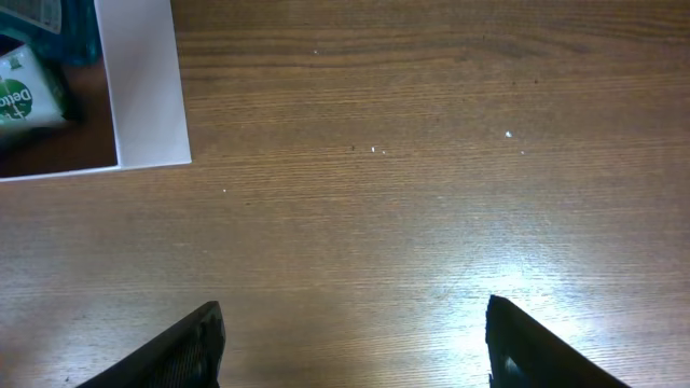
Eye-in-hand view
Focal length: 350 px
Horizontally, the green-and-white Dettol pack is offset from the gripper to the left.
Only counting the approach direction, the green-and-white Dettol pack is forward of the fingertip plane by 0.179 m.
